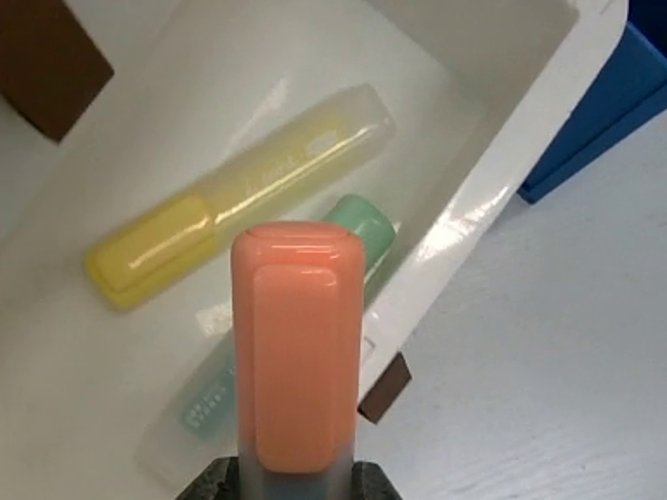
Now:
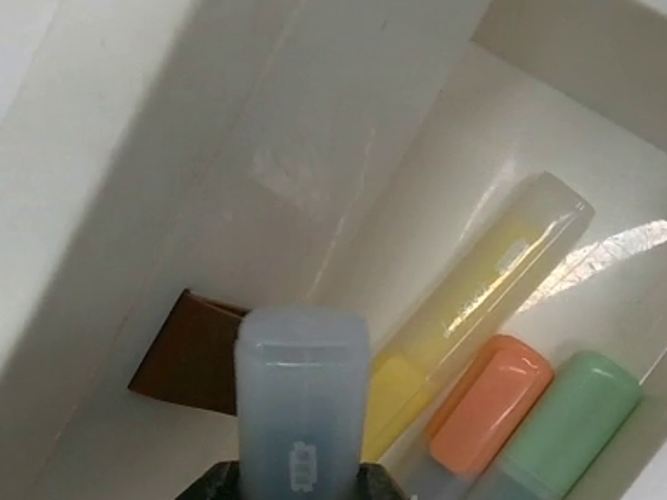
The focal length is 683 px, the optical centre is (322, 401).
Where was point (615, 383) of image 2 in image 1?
[380, 227]
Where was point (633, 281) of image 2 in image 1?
[393, 154]
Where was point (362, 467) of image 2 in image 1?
on the gripper
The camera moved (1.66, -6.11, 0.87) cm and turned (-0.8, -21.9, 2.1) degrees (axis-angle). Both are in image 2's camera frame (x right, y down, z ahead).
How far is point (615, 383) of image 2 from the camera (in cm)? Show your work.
Match in image 1: (380, 227)
Lens distortion: small
Corrected for the turn = (380, 227) rotated by (0.8, 21.9, -2.1) degrees = (659, 189)
Disparity in y = 189 - 383 = -194 px
Pixels from centre = 189 - 401 = -212 px
Depth = (focal length * move down - pixels from centre * move ahead) / disparity = (683 * (-6.11) - (-212) * 0.87) / (-194) = (-4173.13 - (-184.44)) / (-194) = -3988.69 / (-194) = 20.6 cm
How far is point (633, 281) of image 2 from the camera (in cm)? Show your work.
Match in image 1: (393, 154)
Lens distortion: small
Corrected for the turn = (393, 154) rotated by (0.8, 21.9, -2.1) degrees = (673, 104)
Disparity in y = 104 - 281 = -177 px
Pixels from centre = 104 - 401 = -297 px
Depth = (focal length * move down - pixels from centre * move ahead) / disparity = (683 * (-6.11) - (-297) * 0.87) / (-177) = (-4173.13 - (-258.39)) / (-177) = -3914.74 / (-177) = 22.1 cm
